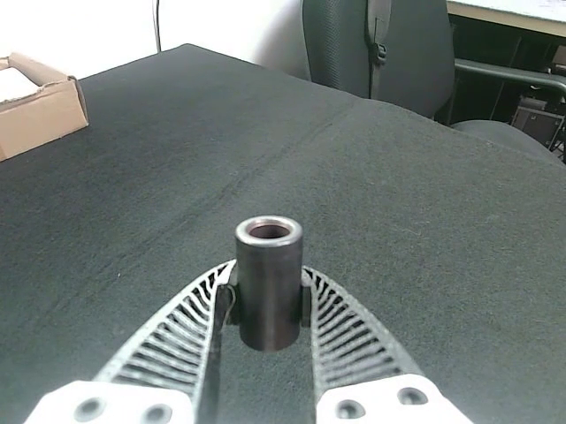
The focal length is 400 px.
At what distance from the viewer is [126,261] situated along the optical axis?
0.321m

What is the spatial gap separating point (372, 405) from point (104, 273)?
281 millimetres

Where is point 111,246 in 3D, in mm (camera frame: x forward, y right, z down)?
(332, -138, 33)

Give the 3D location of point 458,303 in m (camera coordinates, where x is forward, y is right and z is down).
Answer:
(0.287, 0.127, 0.069)

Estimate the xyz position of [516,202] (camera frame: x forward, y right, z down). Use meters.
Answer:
(0.373, 0.220, -0.004)

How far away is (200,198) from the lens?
1.249ft

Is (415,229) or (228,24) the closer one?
(415,229)

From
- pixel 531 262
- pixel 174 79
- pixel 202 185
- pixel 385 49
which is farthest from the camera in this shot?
pixel 385 49

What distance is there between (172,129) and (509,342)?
0.395m

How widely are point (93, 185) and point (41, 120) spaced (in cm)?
11.3

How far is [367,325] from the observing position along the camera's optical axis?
100 mm

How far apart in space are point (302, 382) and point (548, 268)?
216mm

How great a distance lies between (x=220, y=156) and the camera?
17.06 inches

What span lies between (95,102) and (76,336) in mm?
358

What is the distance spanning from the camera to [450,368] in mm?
251

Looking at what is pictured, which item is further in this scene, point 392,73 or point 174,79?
point 392,73

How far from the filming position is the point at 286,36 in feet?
2.971

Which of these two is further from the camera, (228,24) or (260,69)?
(228,24)

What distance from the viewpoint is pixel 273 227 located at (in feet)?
0.410

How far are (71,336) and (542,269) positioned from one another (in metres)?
0.348

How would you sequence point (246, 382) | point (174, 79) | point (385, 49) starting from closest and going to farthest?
point (246, 382)
point (174, 79)
point (385, 49)

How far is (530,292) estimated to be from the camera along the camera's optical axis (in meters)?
0.295

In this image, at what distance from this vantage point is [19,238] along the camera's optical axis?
1.111ft
